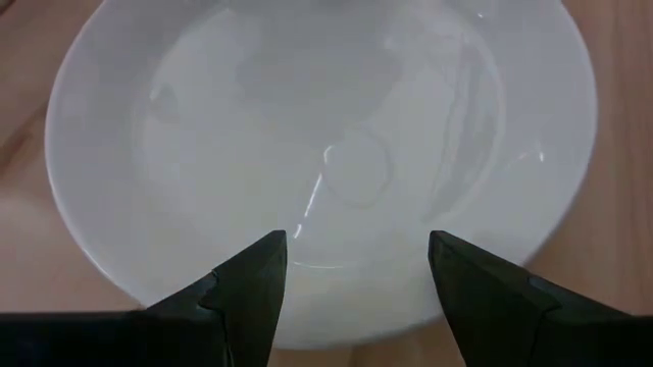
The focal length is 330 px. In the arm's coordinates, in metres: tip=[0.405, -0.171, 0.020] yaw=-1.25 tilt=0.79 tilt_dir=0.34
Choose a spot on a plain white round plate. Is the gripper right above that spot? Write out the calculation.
Plain white round plate: pixel (352, 122)
Spot straight below the gripper: (357, 255)
Error right in the picture: about 0.000 m
Error up in the picture: about 0.059 m
Picture right, in the arm's axes = (cos(yaw), sin(yaw)) = (cos(-1.25), sin(-1.25)) = (0.315, -0.949)
Picture up, in the arm's axes = (-sin(yaw), cos(yaw)) = (0.949, 0.315)
Move = error right * picture right + error up * picture up = 0.000 * (0.315, -0.949) + 0.059 * (0.949, 0.315) = (0.056, 0.019) m
Target = tip + move = (0.405, -0.171) + (0.056, 0.019) = (0.461, -0.152) m
Distance to move = sqrt(0.056^2 + 0.019^2) = 0.059 m
Lined up (within 0.02 m)? 0.059 >= 0.02, so no
